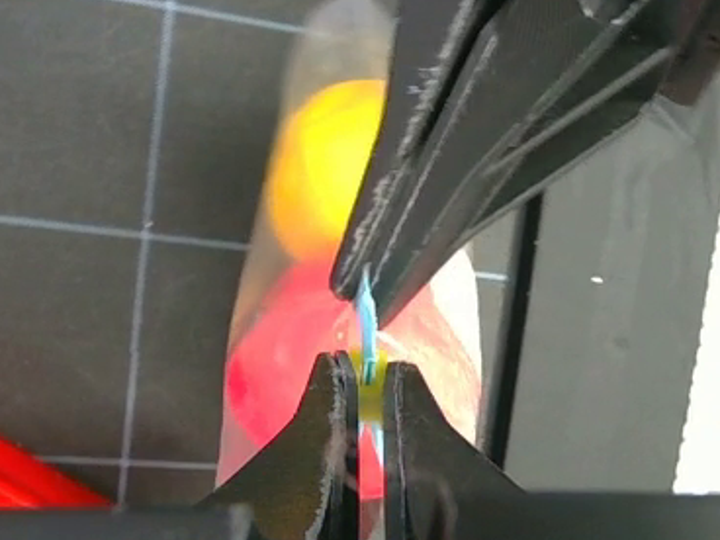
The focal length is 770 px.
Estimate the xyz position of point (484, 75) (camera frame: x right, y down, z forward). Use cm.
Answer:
(2.0, -3.2, 12.5)

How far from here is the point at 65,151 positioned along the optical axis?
34.7cm

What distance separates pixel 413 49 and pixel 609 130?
0.190ft

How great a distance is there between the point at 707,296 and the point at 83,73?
34.0 cm

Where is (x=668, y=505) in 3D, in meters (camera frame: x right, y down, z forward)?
(0.014, 0.011, 0.034)

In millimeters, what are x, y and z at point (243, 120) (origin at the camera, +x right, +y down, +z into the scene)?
(-54, -70, 361)

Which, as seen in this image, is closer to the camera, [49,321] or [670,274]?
[49,321]

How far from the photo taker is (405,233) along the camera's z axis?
0.144 meters

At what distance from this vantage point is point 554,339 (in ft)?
1.331

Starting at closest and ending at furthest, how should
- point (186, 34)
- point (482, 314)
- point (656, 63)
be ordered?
point (656, 63)
point (186, 34)
point (482, 314)

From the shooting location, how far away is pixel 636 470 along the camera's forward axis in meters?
0.425

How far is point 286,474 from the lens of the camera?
0.277ft

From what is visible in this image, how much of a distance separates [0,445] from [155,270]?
3.99 inches

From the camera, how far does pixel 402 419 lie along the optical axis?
104 millimetres

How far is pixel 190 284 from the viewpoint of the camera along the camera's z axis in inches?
14.41

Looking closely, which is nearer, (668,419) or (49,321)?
(49,321)

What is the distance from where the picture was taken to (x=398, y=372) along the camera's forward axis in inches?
4.89

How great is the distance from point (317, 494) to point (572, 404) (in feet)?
1.174

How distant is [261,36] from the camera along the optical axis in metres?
0.358

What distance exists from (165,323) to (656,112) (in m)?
0.272

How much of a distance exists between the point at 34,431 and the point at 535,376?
24.9cm

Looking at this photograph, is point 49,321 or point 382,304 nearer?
point 382,304

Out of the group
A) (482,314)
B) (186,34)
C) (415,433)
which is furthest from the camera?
(482,314)
